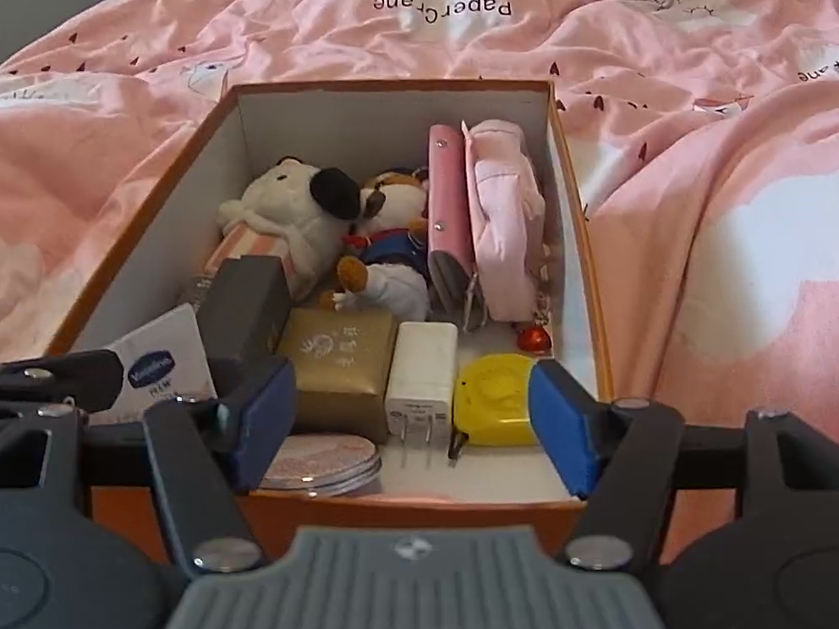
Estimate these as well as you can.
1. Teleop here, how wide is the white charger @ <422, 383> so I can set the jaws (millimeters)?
32 mm.
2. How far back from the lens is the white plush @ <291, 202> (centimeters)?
37.7 cm.
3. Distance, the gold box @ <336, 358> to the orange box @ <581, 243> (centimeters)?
13.1 cm.
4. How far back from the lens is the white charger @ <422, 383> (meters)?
0.306 m.
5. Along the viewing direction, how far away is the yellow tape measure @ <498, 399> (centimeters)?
30.9 cm.
